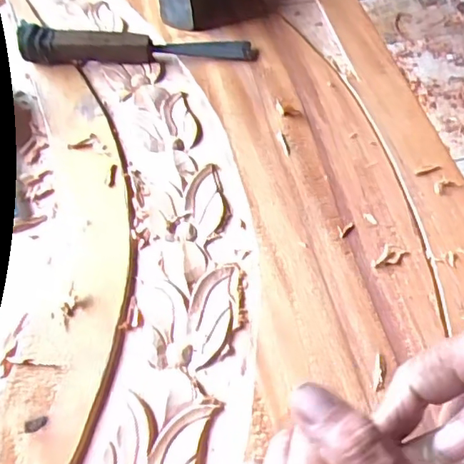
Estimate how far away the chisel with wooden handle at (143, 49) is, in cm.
53.5
